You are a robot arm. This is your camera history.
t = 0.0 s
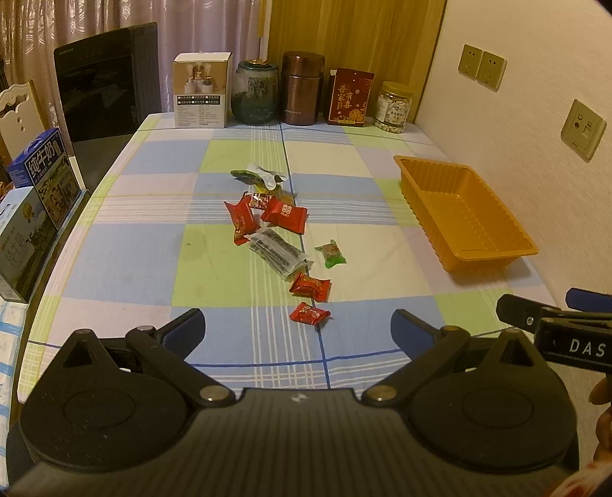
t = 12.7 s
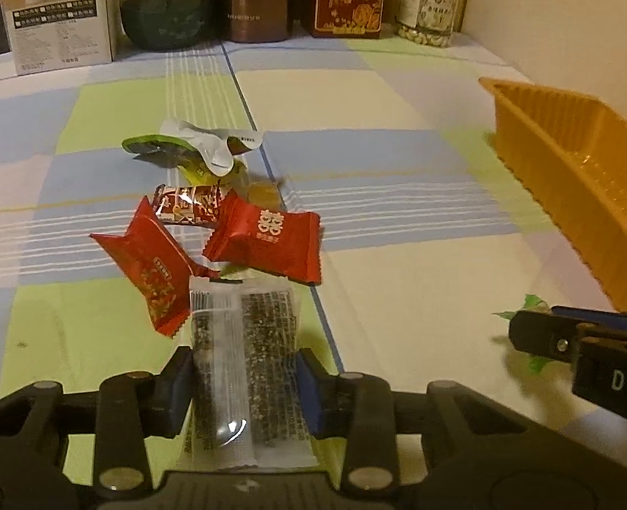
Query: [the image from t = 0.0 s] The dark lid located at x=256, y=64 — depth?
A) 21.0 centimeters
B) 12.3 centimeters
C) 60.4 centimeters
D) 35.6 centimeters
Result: C)
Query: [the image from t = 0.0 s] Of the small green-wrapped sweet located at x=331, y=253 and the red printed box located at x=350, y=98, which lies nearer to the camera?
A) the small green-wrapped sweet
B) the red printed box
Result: A)
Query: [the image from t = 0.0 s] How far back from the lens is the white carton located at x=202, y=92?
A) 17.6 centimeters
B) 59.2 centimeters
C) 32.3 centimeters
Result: B)
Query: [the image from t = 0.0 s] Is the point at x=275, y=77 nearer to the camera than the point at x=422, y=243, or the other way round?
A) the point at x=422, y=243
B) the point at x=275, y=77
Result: A)
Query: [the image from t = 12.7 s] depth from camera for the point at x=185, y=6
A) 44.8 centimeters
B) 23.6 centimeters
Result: A)
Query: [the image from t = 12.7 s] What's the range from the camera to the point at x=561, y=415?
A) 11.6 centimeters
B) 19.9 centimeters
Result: B)
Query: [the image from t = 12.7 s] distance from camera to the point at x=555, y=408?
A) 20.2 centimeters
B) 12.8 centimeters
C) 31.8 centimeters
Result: A)
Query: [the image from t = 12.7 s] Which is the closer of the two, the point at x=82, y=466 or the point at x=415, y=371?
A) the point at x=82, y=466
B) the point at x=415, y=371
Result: A)
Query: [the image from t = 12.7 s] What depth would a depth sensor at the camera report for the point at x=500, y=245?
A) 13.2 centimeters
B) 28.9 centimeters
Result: B)
